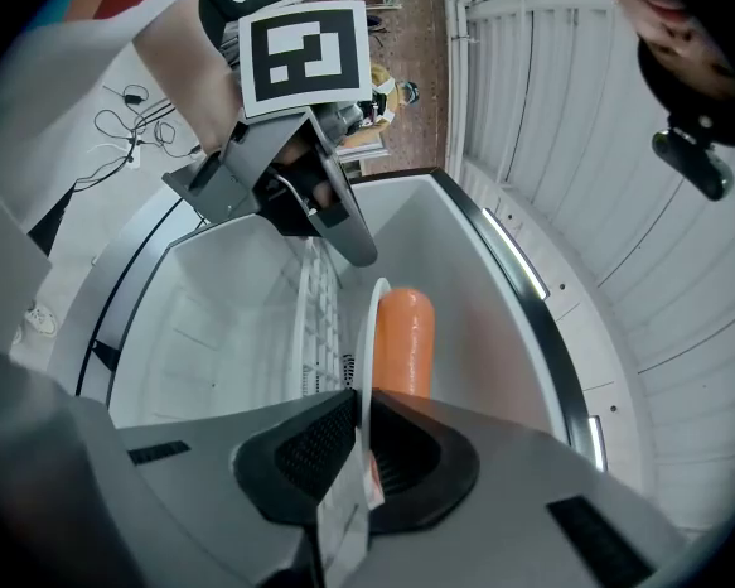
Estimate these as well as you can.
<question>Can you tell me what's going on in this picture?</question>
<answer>A fisheye view from a gripper shows its jaws holding a thin white object inside a white bin with a rack and a rounded orange object, while a second gripper with a square black-and-white marker reaches in.</answer>
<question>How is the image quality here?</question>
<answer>Bright, with strong fisheye distortion</answer>
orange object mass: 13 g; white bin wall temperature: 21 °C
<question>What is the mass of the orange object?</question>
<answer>13 g</answer>
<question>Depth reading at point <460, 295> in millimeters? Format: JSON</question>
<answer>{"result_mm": 179}</answer>
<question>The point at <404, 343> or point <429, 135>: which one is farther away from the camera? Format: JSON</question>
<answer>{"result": "point <429, 135>"}</answer>
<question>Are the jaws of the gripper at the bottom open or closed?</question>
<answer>Closed on a thin white object</answer>
